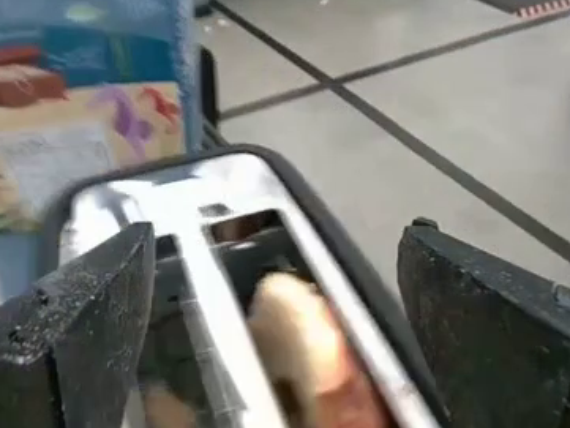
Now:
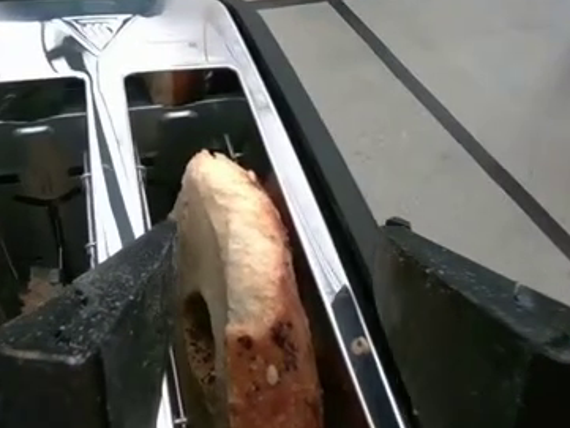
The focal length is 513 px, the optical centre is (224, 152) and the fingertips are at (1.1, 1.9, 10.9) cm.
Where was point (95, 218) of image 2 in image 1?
[196, 335]
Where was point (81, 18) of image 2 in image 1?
[159, 186]
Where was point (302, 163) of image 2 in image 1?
[341, 269]
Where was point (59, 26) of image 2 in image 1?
[144, 195]
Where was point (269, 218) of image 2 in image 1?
[327, 314]
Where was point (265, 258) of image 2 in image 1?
[330, 341]
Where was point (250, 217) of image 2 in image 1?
[313, 315]
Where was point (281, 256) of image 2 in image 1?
[342, 338]
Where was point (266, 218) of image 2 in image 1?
[325, 314]
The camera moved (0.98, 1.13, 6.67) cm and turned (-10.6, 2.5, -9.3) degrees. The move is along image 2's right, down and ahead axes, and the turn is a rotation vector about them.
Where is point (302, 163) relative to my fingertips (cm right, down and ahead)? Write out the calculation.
In image 1: (341, 269)
Lens distortion: small
Corrected for the turn = (341, 269) rotated by (10.6, -2.5, 9.3) degrees = (303, 187)
Shift in y = 187 − 163 = 24 px
Pixels from centre = 187 − 152 = 35 px
Depth = (focal length × move down − pixels from centre × move ahead) / shift = (513 × 1.13 − 35 × 6.67) / 24 = (579.69 − 233.45) / 24 = 346.24 / 24 = 14.4 cm
Right of the camera = (x − centre x) × depth / focal length = (302 − 224) × 14.4 / 513 = 2.2 cm
Down from the camera = (y − centre y) × depth / focal length = (163 − 152) × 14.4 / 513 = 0.3 cm
Offset = (right, down, depth) − fingertips = (2.2, 0.3, 14.4) − (1.1, 1.9, 10.9) = (1.1, -1.6, 3.5) cm
Would the fingertips close on that exact spot? no
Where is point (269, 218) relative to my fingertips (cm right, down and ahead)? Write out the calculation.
In image 1: (327, 314)
Lens distortion: small, but there's too little parallax to triangulate reliably
Depth by eye ≈ 10.7 cm
Right of the camera = (x − centre x) × depth / focal length = (269 − 224) × 10.7 / 513 = 0.9 cm
Down from the camera = (y − centre y) × depth / focal length = (218 − 152) × 10.7 / 513 = 1.4 cm
Offset = (right, down, depth) − fingertips = (0.9, 1.4, 10.7) − (1.1, 1.9, 10.9) = (-0.2, -0.5, -0.2) cm
Would the fingertips close on that exact spot? yes
